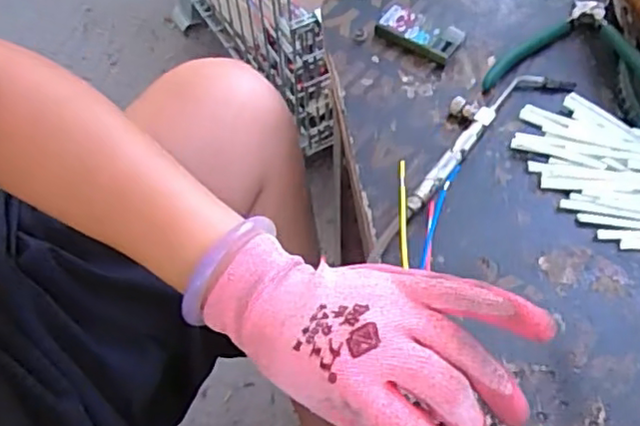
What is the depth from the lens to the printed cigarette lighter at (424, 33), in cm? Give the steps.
Opposite edges: (381, 16), (456, 50)
Real size parallel to the image plane ≈ 6.7 cm
Size in the image = √((456 − 381)² + (50 − 16)²) = 82 px
Focal length ≈ 630 px
Depth = focal length × real size / size in the image = 630 × 6.7 / 82 = 51.5 cm
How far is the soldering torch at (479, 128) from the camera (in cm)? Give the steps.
Opposite edges: (410, 215), (576, 83)
Real size parallel to the image plane ≈ 15.4 cm
Size in the image = √((576 − 410)² + (215 − 83)²) = 212 px
Depth = focal length × real size / size in the image = 630 × 15.4 / 212 = 45.8 cm
